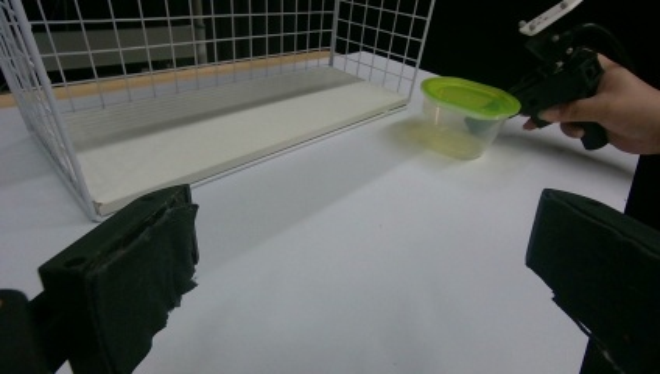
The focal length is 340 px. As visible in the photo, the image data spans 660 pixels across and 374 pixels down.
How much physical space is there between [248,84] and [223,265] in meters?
0.288

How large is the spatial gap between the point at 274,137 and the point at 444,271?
19.5 centimetres

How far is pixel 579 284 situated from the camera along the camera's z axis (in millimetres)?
76

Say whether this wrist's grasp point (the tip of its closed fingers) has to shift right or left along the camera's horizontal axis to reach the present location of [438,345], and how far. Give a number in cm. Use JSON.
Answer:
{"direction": "right", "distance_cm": 4.9}

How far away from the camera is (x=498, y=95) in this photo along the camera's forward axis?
1.215 feet

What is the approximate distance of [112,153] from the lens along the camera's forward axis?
269 millimetres

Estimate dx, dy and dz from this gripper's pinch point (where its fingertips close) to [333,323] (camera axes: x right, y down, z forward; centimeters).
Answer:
(-0.8, 7.0, 7.5)

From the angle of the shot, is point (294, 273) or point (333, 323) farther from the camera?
point (294, 273)

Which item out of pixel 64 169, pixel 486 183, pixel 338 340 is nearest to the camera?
pixel 338 340

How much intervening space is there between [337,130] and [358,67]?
248 mm

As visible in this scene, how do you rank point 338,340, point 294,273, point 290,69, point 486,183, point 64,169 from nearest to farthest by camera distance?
1. point 338,340
2. point 294,273
3. point 64,169
4. point 486,183
5. point 290,69

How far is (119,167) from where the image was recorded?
0.837 feet

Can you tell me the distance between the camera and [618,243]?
6.6 cm

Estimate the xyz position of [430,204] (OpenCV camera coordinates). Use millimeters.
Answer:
(89, 16, 293)

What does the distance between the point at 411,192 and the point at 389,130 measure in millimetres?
129

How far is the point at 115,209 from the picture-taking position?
23.1 cm

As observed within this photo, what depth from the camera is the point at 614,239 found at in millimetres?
67

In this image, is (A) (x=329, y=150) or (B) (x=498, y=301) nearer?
(B) (x=498, y=301)

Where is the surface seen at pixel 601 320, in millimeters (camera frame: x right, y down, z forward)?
(58, 28, 71)

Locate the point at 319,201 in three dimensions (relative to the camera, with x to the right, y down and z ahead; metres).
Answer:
(-0.007, 0.013, 0.278)

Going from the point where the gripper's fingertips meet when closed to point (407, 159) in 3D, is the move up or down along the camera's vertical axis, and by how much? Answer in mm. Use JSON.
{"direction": "up", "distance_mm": 35}

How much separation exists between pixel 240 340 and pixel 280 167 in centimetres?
17.0

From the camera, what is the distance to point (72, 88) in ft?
1.353

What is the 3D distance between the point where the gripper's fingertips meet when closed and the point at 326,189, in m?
0.181

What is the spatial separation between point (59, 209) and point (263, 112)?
20.3 centimetres

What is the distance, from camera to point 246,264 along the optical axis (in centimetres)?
21.5
